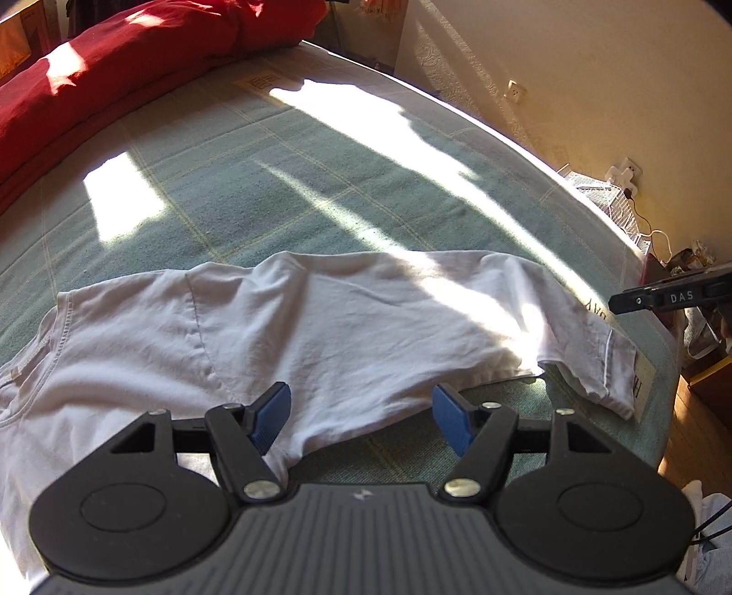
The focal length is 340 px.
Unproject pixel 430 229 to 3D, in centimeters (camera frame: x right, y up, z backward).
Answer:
(6.7, 7.9, -33.2)

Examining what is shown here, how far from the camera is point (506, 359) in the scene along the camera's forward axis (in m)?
0.267

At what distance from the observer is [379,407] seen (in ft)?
0.737

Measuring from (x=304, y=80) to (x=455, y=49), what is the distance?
3.924 feet

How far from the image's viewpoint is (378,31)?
55.93 inches

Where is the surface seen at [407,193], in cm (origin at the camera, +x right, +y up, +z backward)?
(4.9, 12.5, -35.5)

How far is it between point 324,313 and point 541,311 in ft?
0.618

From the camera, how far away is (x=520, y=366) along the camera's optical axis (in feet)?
0.871

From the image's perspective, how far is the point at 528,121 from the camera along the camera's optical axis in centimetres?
119.8

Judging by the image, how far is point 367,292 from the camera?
0.280m

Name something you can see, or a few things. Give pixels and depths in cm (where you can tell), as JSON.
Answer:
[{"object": "white T-shirt", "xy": [320, 330], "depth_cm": 25.7}, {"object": "red duvet", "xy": [114, 60]}]

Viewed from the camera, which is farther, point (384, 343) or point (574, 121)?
point (574, 121)

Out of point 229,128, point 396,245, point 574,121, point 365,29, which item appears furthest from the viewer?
point 365,29

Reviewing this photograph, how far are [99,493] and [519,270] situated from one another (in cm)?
33.5

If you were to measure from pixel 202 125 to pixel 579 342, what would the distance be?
527 mm

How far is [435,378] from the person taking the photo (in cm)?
23.4

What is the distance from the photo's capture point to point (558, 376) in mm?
265

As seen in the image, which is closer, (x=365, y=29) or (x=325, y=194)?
(x=325, y=194)
